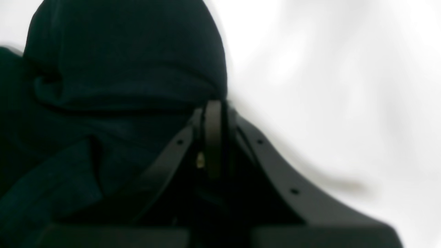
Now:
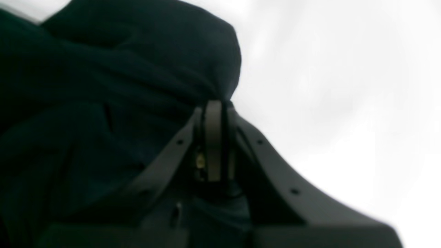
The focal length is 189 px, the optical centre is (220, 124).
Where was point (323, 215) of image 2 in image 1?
on the gripper
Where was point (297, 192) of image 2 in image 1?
on the gripper
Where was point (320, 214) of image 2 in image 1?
on the gripper
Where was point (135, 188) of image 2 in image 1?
on the gripper
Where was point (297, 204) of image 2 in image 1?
on the gripper
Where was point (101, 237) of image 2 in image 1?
on the gripper
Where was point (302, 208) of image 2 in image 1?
on the gripper
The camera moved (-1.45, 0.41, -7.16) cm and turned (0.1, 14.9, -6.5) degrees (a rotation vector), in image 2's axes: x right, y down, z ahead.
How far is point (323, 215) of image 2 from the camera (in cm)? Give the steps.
Match in image 1: it moves with the camera, so can't triangulate
Depth ≈ 4.8 cm
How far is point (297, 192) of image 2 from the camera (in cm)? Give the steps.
Match in image 1: it moves with the camera, so can't triangulate
Depth ≈ 5.7 cm
